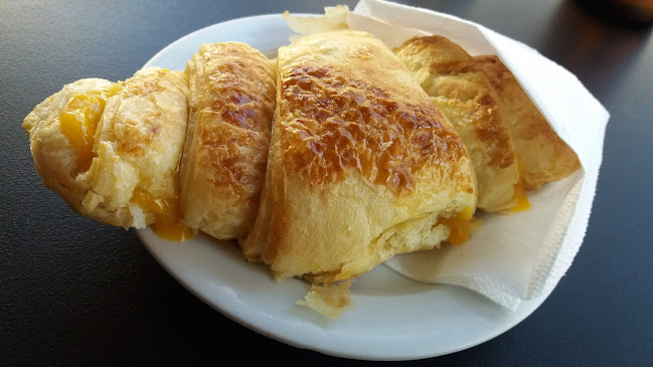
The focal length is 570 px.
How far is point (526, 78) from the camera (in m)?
0.23
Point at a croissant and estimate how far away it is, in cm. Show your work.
Pixel: (301, 150)
Edge pixels: (31, 150), (566, 150)
Apparent span = 566 - 31 = 535 px
Actual span: about 19.1 cm
Distance = focal length * actual span / apparent span = 570 * 19.1 / 535 = 20.3 cm
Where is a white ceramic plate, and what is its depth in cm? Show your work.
Pixel: (373, 293)
Edge pixels: (147, 63), (431, 356)
Apparent span = sqrt((431 - 147)^2 + (356 - 63)^2) = 408 px
Actual span: about 14.4 cm
Distance = focal length * actual span / apparent span = 570 * 14.4 / 408 = 20.1 cm
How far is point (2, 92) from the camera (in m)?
0.28
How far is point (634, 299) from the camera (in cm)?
26.4
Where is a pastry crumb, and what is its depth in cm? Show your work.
Pixel: (329, 299)
Edge pixels: (297, 302), (348, 297)
Apparent span = sqrt((348 - 297)^2 + (302 - 297)^2) = 51 px
Actual span: about 1.8 cm
Distance = focal length * actual span / apparent span = 570 * 1.8 / 51 = 20.1 cm
